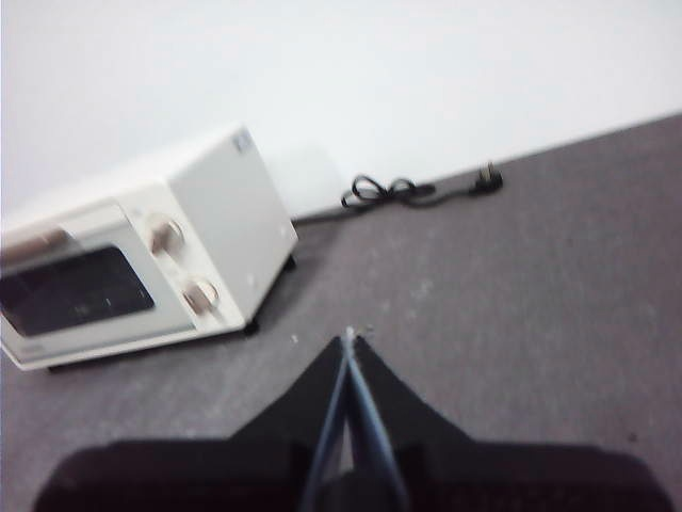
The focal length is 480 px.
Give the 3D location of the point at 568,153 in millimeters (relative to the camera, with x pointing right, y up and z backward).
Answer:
(314, 146, -692)

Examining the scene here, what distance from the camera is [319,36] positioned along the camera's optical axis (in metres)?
0.712

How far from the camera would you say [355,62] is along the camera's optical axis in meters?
0.720

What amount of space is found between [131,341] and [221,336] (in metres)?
0.105

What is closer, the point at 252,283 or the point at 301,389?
the point at 301,389

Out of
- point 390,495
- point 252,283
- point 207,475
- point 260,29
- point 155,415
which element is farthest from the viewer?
point 260,29

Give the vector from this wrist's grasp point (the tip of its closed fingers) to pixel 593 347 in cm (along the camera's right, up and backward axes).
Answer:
(18.2, -4.3, -22.7)

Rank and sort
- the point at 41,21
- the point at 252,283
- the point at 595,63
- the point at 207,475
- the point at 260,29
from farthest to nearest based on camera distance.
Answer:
the point at 41,21 > the point at 260,29 > the point at 595,63 > the point at 252,283 > the point at 207,475

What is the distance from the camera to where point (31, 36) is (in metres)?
0.795

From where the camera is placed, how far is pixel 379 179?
808mm

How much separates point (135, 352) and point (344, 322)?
0.296 metres

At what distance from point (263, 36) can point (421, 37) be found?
23.6 centimetres

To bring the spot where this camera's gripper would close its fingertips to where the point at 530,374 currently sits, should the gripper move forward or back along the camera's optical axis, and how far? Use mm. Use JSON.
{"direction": "forward", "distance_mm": 226}

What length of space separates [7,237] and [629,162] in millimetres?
727

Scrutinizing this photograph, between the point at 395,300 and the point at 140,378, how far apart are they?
1.022 ft

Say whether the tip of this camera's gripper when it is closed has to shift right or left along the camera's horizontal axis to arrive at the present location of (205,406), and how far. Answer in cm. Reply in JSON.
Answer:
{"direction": "left", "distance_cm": 14.0}

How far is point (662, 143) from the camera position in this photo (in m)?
0.614

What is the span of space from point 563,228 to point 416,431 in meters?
0.491

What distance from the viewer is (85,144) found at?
88.1 cm

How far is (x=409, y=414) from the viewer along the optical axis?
8.8 cm

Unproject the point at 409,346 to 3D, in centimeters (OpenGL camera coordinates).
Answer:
(5.5, -8.4, -43.8)

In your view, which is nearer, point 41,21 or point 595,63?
point 595,63

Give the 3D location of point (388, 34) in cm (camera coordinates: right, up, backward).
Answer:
(5.6, 31.6, -69.2)

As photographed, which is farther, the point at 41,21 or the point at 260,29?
the point at 41,21

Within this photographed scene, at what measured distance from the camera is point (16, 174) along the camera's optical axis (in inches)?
37.20

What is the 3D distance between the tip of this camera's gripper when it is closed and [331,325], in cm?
38.4

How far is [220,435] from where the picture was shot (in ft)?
1.389
